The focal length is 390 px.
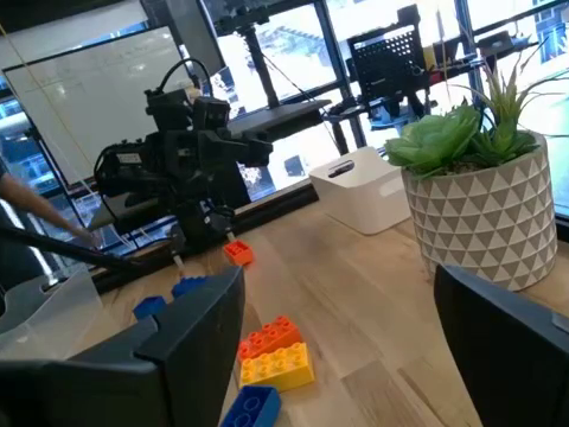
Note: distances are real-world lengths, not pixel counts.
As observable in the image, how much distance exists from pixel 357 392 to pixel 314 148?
2.898m

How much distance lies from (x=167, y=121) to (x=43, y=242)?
0.306 metres

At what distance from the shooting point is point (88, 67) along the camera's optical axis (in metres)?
2.659

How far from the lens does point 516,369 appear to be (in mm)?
69

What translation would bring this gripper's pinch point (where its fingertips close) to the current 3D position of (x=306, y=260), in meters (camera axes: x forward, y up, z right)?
(0.451, -0.049, 0.016)

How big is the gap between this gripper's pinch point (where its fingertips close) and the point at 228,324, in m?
0.036

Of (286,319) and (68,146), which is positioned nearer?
(286,319)

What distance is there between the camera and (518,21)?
3485mm

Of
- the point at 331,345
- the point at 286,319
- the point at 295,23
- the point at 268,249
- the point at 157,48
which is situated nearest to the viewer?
the point at 331,345

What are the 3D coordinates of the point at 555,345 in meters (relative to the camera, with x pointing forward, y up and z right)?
(0.060, -0.022, 0.044)

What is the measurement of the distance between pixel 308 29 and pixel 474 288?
375.1cm

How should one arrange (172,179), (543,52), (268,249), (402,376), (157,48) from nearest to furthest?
(402,376) → (268,249) → (172,179) → (157,48) → (543,52)

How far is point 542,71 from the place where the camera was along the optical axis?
146.97 inches

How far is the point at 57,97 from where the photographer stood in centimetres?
267.2

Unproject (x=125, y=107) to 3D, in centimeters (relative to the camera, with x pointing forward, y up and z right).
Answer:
(274.9, 74.4, -111.2)

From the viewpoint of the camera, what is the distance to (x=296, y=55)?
3.485 m

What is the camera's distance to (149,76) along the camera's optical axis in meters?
2.734

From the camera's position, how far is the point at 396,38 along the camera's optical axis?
233.2cm

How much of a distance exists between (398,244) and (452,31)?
9.930 ft

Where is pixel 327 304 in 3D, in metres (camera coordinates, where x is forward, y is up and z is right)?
(0.439, -0.104, 0.050)

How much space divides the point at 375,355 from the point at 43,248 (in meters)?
0.608

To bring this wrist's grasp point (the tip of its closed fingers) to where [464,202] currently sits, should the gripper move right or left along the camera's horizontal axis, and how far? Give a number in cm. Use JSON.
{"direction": "right", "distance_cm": 13.6}

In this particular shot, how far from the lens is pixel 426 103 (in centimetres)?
262.6

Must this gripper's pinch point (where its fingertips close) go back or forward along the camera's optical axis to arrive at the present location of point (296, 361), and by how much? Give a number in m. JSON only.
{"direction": "forward", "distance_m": 0.231}

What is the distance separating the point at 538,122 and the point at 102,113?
3.545m

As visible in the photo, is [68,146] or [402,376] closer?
[402,376]

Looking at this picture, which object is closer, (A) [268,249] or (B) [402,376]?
(B) [402,376]
